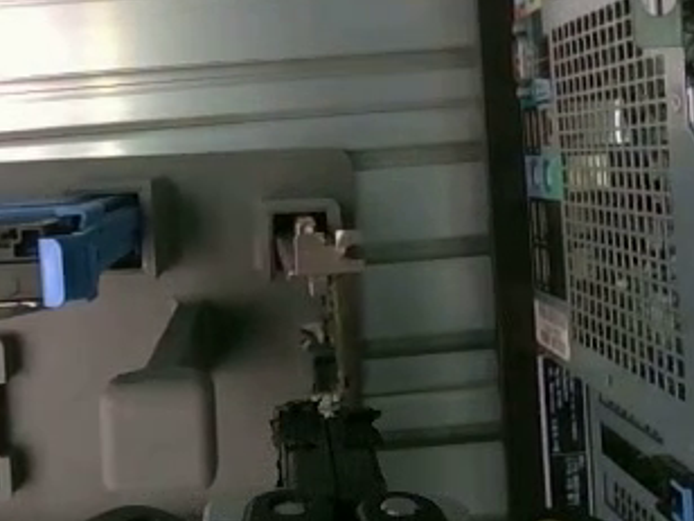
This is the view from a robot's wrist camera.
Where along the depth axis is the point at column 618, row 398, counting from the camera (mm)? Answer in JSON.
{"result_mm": 290}
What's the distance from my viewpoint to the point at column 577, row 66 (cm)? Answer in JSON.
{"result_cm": 29.3}
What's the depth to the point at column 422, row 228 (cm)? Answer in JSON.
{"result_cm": 37.5}
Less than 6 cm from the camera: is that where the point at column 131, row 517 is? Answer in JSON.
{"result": false}
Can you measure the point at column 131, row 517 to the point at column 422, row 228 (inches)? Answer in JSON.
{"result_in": 11.0}
